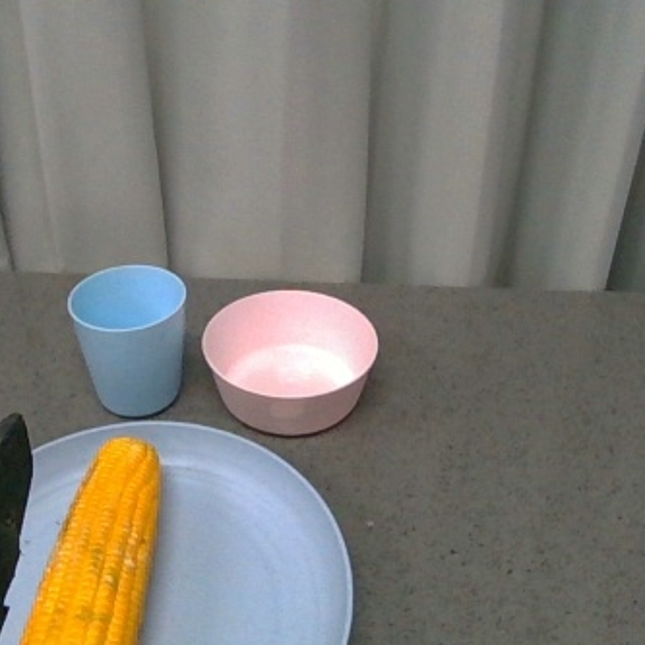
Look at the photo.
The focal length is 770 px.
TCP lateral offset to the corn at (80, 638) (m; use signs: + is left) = +0.090
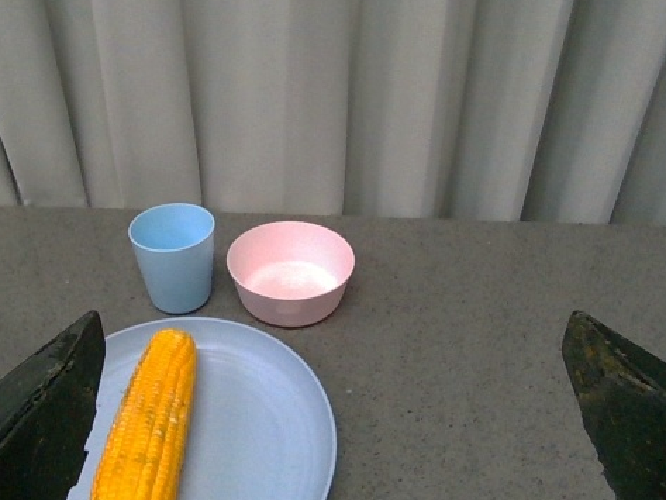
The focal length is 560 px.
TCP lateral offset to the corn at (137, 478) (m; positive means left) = +0.091
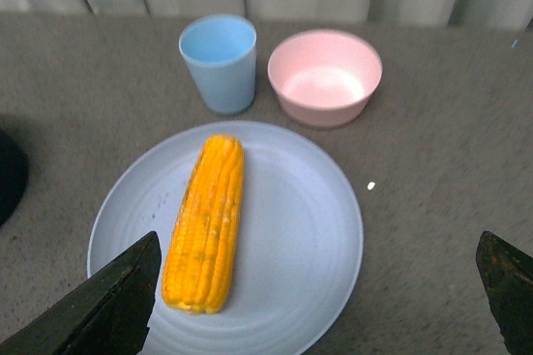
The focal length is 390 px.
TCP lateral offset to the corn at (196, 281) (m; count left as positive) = +0.067
